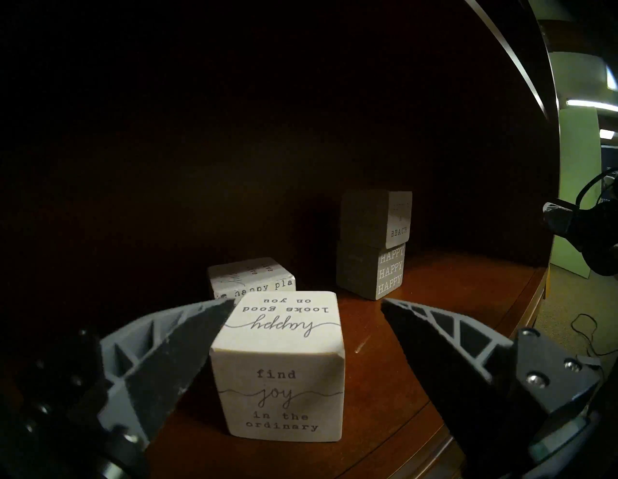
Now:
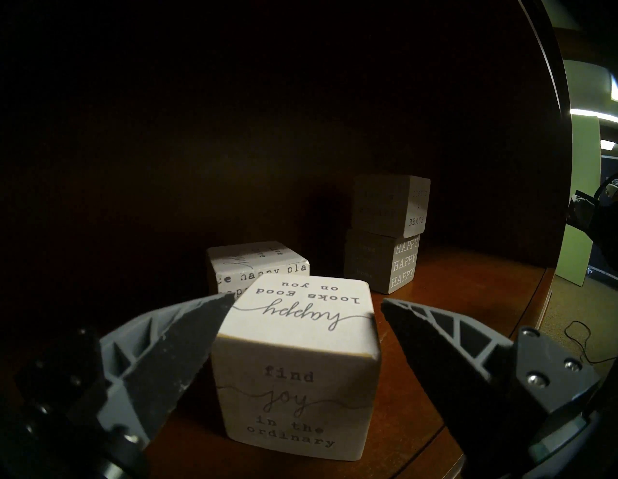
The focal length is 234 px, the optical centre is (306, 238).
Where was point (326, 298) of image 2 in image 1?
[301, 310]
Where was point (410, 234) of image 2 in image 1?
[393, 244]
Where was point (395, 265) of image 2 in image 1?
[380, 274]
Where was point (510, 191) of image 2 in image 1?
[499, 194]
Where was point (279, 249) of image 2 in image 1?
[270, 266]
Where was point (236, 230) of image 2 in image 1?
[235, 246]
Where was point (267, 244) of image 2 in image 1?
[261, 261]
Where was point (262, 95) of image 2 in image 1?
[252, 122]
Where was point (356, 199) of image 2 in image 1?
[343, 213]
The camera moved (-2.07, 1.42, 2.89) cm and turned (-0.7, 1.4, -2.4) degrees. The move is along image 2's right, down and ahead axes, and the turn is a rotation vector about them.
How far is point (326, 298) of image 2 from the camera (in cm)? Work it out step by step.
Match in image 1: (301, 310)
Lens distortion: small
Corrected for the turn = (301, 310) rotated by (0.7, -1.4, 2.4) degrees = (292, 307)
Shift in x = 292 − 326 = -34 px
Pixels from centre = 292 − 306 = -14 px
Depth = (focal length × move right − pixels from centre × move ahead) ÷ shift = (234 × (-2.07) − (-14) × 2.89) ÷ (-34) = (-484.38 − (-40.46)) ÷ (-34) = -443.92 ÷ (-34) = 13.1 cm
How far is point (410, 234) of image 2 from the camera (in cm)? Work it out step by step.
Match in image 1: (393, 244)
Lens distortion: small
Corrected for the turn = (393, 244) rotated by (0.7, -1.4, 2.4) degrees = (386, 245)
Shift in x = 386 − 410 = -24 px
Pixels from centre = 386 − 306 = 80 px
Depth = (focal length × move right − pixels from centre × move ahead) ÷ shift = (234 × (-2.07) − 80 × 2.89) ÷ (-24) = (-484.38 − 231.2) ÷ (-24) = -715.58 ÷ (-24) = 29.8 cm
